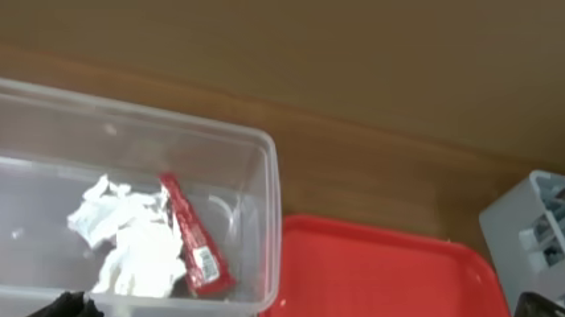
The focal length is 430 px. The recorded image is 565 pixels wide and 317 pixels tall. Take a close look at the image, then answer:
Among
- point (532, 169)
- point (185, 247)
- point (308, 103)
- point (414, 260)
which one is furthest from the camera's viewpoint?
point (532, 169)

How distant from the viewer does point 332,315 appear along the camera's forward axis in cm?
43.7

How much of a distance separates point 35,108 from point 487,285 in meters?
0.531

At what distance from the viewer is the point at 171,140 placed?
0.429 metres

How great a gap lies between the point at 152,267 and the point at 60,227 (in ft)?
0.350

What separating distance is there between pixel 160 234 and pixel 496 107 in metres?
0.535

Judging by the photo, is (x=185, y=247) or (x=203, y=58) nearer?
(x=185, y=247)

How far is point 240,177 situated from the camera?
473 millimetres

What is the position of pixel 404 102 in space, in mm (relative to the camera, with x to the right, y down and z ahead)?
(185, -85, 642)

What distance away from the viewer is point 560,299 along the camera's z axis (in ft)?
1.491

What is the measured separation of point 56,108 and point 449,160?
1.797 ft

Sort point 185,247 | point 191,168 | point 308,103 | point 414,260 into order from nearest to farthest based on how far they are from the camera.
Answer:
1. point 185,247
2. point 191,168
3. point 414,260
4. point 308,103

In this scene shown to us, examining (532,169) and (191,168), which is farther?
(532,169)

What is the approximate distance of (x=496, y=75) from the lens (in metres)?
0.609

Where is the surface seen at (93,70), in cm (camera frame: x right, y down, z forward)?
(-24.5, -11.4, 57.4)

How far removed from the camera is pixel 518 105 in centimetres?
65.2

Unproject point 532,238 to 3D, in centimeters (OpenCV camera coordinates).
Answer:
(31.1, 9.9, 51.1)

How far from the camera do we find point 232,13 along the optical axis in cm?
53.2

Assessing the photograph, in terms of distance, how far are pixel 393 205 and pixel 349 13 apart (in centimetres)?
25.6

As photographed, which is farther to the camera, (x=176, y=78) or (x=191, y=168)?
(x=176, y=78)

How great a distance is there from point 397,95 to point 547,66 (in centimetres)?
21.8

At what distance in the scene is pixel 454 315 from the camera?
478mm

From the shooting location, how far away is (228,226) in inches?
18.36
